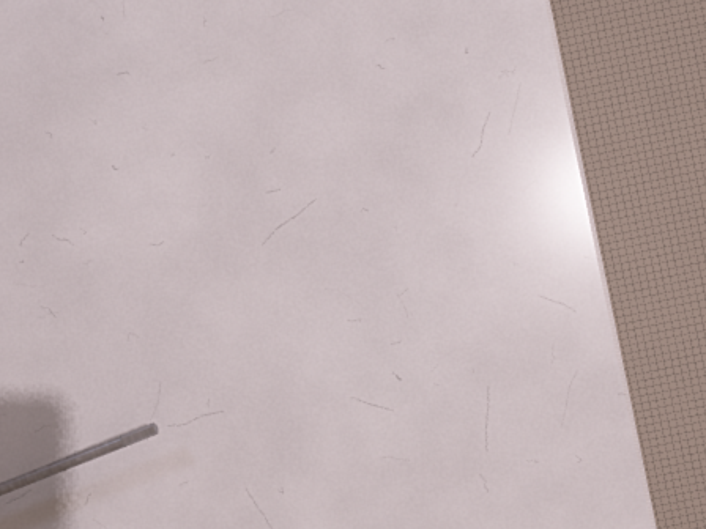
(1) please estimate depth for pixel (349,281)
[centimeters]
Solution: 20.1 centimeters
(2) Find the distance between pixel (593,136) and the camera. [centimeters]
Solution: 108.4 centimeters
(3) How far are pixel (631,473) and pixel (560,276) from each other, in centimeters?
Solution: 6.1 centimeters
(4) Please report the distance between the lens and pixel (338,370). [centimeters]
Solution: 20.0 centimeters
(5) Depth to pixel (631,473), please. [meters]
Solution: 0.196 meters
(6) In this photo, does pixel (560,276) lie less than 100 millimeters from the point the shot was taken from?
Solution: No
